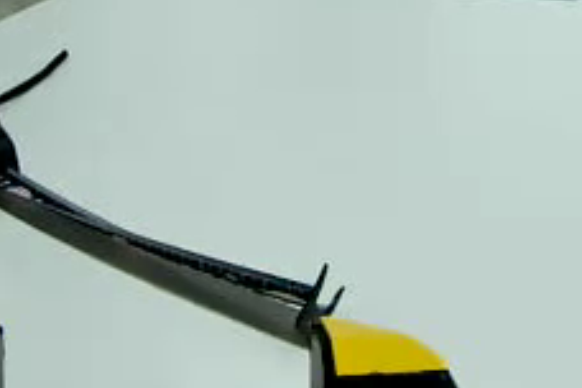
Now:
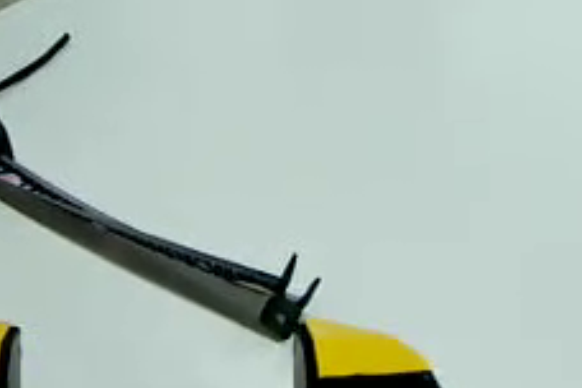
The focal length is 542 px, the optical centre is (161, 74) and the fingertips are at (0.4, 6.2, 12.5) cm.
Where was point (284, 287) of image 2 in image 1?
[315, 296]
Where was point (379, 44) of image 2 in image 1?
[380, 70]
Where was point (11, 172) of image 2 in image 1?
[19, 185]
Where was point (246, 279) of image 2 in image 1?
[276, 289]
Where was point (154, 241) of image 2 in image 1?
[180, 253]
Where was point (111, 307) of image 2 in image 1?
[131, 316]
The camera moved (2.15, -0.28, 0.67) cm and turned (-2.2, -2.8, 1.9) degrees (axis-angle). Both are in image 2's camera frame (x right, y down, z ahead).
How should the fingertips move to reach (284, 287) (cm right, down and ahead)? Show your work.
Same point in image 1: (315, 296)
Lens distortion: too large to triangulate
Depth by eye ≈ 16.5 cm
Right of the camera ≈ 4.0 cm
Down from the camera ≈ 7.0 cm
Offset = (right, down, depth) − fingertips = (4.0, 7.0, 16.5) − (0.4, 6.2, 12.5) = (3.6, 0.8, 4.0) cm
Would closing now pinch that exact spot? no
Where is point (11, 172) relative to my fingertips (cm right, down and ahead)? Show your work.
Same point in image 1: (19, 185)
Lens distortion: small
Without the rotation = (19, 185) rotated by (2.2, 2.8, -1.9) degrees = (51, 166)
Disparity in x = 51 − 11 = 40 px
Pixels from centre = 51 − 161 = -110 px
Depth = (focal length × move right − pixels from centre × move ahead) / disparity = (542 × 2.15 − (-110) × 0.67) / 40 = (1165.3 − (-73.7)) / 40 = 1239 / 40 = 31.0 cm
Right of the camera ≈ -8.9 cm
Down from the camera ≈ 5.8 cm
Offset = (right, down, depth) − fingertips = (-8.9, 5.8, 31.0) − (0.4, 6.2, 12.5) = (-9.3, -0.4, 18.5) cm
Would closing now pinch that exact spot? no
